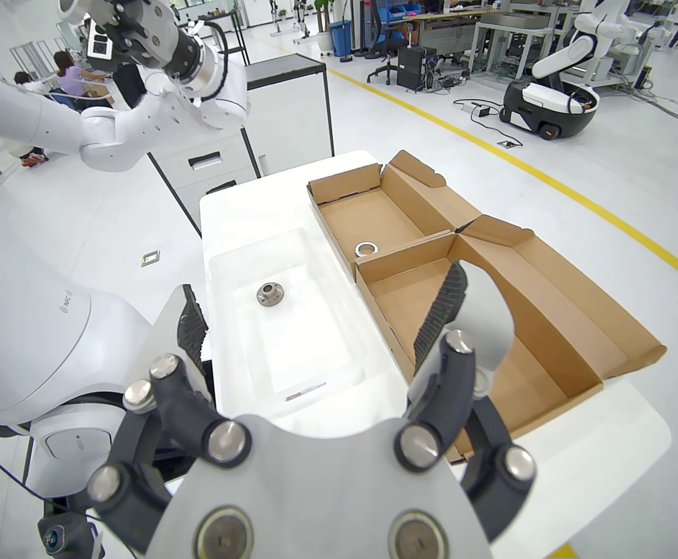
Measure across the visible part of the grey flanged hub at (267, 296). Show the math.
Real size ≈ 5.4 cm
Endpoints: (260, 304), (280, 284)
Apparent size = sqrt((280 - 260)^2 + (304 - 284)^2) = 28 px
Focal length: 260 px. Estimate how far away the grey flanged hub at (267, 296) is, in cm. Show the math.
Distance from the camera = focal length * real size / apparent size = 260 * 5.4 / 28 = 50.1 cm
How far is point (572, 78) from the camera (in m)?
2.240
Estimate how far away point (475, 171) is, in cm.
188.9
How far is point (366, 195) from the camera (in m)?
0.717
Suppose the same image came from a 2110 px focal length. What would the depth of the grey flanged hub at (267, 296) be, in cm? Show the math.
Distance from the camera = focal length * real size / apparent size = 2110 * 5.4 / 28 = 406.9 cm
